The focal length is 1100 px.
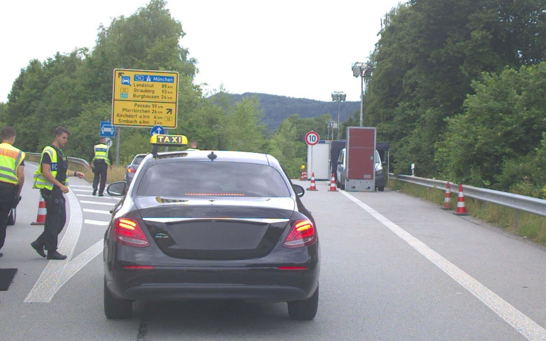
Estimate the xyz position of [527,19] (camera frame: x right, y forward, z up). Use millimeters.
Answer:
(10425, 44972, 6148)

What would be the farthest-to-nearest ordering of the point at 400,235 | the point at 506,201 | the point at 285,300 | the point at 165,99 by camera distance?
the point at 165,99
the point at 506,201
the point at 400,235
the point at 285,300

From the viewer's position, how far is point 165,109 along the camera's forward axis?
185ft

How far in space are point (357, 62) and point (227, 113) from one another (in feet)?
73.8

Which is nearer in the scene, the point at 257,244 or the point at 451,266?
the point at 257,244

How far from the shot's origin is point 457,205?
31.1m

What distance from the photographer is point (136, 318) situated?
920 centimetres

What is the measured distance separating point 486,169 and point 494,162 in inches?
13.1

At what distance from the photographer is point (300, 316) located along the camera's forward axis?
9498 mm

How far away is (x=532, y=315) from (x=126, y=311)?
12.8 feet

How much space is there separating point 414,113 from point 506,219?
37991mm

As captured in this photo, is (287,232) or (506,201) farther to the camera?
(506,201)

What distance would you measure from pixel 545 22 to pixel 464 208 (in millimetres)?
18586

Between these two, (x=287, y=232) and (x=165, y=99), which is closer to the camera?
(x=287, y=232)

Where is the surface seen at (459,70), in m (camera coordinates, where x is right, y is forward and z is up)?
(8.04, 47.54, 4.32)

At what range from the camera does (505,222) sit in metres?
24.6

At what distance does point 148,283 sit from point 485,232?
13987 mm

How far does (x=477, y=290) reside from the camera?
12295mm

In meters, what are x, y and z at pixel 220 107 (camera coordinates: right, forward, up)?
(-3.24, 67.76, 3.88)

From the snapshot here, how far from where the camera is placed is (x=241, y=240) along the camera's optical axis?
337 inches

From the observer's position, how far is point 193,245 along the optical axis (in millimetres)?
8685

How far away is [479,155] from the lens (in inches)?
1165

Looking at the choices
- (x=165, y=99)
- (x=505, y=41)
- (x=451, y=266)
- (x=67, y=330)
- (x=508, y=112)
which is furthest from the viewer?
(x=165, y=99)
